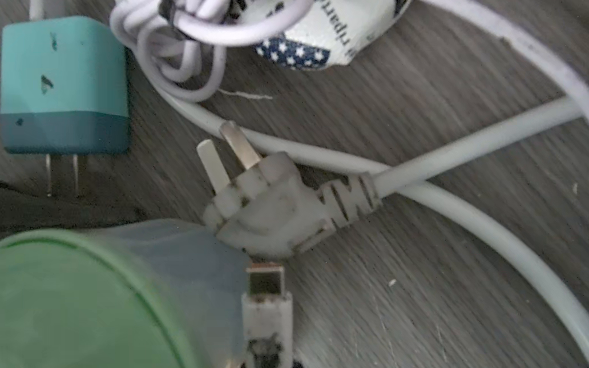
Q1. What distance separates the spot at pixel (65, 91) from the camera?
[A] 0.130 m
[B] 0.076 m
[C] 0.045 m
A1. A

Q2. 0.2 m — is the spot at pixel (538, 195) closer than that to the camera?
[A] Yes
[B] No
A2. A

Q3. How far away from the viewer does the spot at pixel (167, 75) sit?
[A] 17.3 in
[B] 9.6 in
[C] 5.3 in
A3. C

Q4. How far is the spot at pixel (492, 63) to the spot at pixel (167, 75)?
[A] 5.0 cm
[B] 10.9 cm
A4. B

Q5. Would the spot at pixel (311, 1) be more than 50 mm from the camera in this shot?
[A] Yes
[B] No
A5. A

